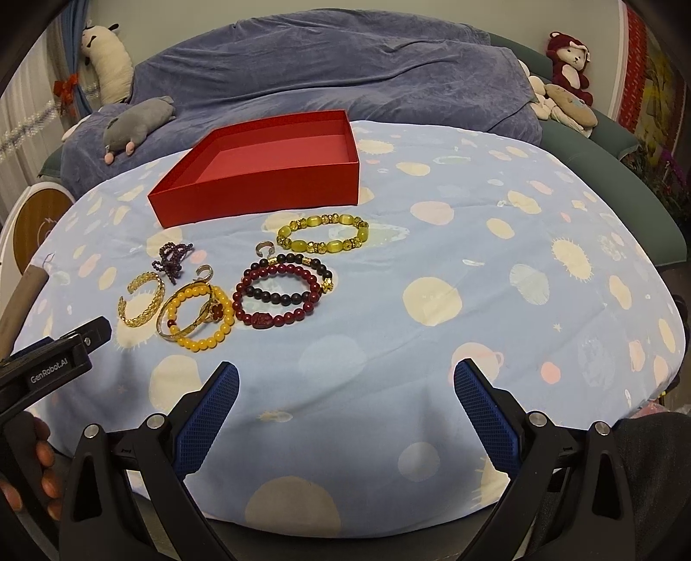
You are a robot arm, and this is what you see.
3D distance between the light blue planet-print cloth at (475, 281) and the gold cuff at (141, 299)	0.31 m
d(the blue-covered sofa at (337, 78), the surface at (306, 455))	1.37 m
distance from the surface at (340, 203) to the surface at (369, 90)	1.00 m
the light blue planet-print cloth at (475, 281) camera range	0.21 m
